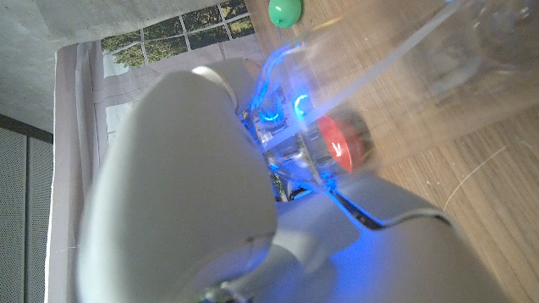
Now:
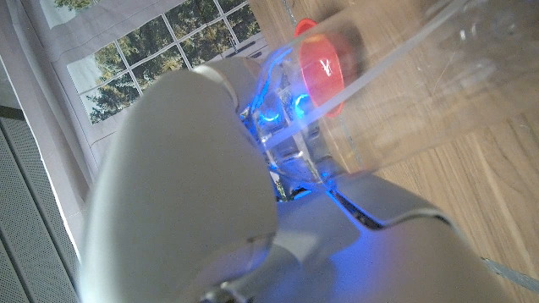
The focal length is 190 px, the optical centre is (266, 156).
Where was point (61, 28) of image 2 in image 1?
[112, 78]
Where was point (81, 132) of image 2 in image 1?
[97, 167]
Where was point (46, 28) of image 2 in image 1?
[101, 77]
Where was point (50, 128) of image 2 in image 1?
[71, 158]
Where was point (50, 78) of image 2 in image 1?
[88, 115]
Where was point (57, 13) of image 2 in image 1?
[113, 68]
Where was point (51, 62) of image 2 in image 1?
[94, 102]
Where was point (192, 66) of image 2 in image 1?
hidden
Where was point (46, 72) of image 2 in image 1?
[87, 110]
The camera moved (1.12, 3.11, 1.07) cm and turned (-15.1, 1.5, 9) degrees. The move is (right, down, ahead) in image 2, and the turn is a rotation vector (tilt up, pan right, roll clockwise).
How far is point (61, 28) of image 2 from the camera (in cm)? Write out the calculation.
In image 1: (112, 78)
Lens distortion: small, but non-square pixels can throw off triangulation
Estimated depth: about 70.4 cm
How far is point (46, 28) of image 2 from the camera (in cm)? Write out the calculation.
In image 1: (101, 77)
Lens distortion: small, but non-square pixels can throw off triangulation
Estimated depth: about 70.2 cm
